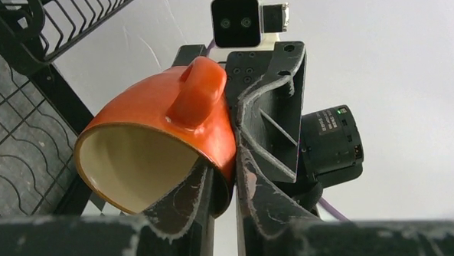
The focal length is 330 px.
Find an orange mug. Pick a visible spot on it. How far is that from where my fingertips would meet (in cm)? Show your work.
Where the fingertips would meet: at (225, 154), depth ≈ 14.9 cm
Orange mug: at (162, 125), depth ≈ 11.2 cm
Ahead = object depth − fingertip depth = 11.2 − 14.9 = -3.7 cm
Right of the fingertips ≈ -2.1 cm
Down from the fingertips ≈ -1.4 cm
Straight-line distance = √(ahead² + right² + down²) = √((-3.7)² + (-2.1)² + (-1.4)²) = 4.5 cm
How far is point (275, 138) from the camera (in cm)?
19.8
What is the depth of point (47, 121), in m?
0.510
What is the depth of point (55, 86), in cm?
51.9
